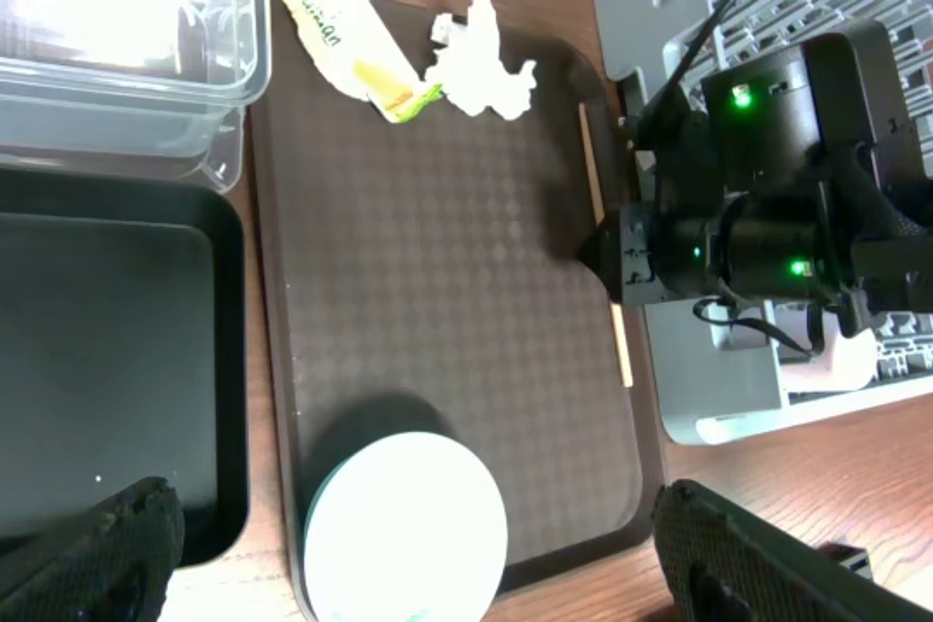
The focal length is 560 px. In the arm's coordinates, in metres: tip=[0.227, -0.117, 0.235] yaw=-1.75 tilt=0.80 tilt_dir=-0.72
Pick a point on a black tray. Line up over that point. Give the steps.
Black tray: pixel (54, 282)
Going straight down, the gripper lands at: (209, 451)
Offset right in the image: about -0.082 m
Offset up in the image: about 0.083 m
Image right, in the arm's axes = (cos(yaw), sin(yaw)) = (cos(-1.75), sin(-1.75)) = (-0.178, -0.984)
Image up, in the arm's axes = (-sin(yaw), cos(yaw)) = (0.984, -0.178)
Move = offset right * image right + offset up * image up = -0.082 * (-0.178, -0.984) + 0.083 * (0.984, -0.178) = (0.096, 0.066) m
New position = tip + move = (0.227, -0.117) + (0.096, 0.066) = (0.323, -0.051) m
Length of the move = sqrt(0.096^2 + 0.066^2) = 0.116 m
Lined up to begin with (within 0.02 m)? 0.116 >= 0.02, so no
